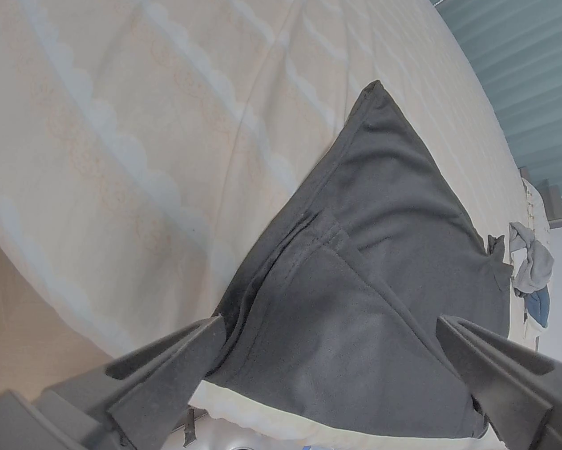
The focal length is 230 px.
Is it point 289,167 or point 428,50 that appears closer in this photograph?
point 289,167

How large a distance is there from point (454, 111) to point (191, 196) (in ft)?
1.790

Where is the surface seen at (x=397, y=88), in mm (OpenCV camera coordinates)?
(158, -194, 263)

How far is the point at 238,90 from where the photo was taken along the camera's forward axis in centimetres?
15.2

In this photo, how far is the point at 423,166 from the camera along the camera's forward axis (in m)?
0.238

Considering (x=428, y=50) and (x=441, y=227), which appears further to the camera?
(x=428, y=50)

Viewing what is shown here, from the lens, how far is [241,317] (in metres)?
0.130

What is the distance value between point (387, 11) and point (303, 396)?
0.604 metres

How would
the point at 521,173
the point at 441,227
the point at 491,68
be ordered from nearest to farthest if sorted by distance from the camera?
the point at 441,227
the point at 491,68
the point at 521,173

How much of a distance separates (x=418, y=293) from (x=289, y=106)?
21.6 centimetres

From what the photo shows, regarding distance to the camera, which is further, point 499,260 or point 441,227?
point 499,260

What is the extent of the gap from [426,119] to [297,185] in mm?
279

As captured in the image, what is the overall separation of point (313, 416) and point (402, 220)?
18.7 centimetres

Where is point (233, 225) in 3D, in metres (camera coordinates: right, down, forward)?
(-0.028, 0.000, 0.140)

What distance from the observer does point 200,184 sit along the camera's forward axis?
5.34 inches

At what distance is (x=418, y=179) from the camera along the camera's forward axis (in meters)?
0.228

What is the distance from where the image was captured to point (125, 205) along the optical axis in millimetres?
115

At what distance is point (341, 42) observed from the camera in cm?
21.5

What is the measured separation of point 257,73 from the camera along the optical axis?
0.161 meters

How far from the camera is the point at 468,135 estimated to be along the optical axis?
40.5cm

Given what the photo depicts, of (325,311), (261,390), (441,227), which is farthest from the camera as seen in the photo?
(441,227)

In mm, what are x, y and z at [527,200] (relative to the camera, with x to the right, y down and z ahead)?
(1464, -128, 884)

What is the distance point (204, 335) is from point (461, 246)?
13.63 inches
